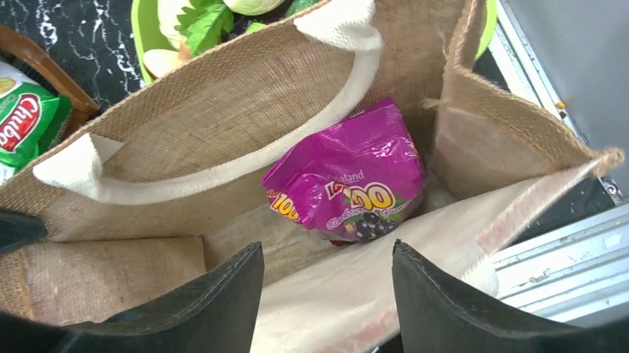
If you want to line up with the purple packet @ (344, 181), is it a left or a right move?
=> Right
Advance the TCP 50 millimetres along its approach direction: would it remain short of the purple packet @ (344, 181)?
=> Yes
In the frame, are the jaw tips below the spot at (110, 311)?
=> No
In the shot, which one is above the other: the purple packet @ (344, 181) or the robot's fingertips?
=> The purple packet @ (344, 181)
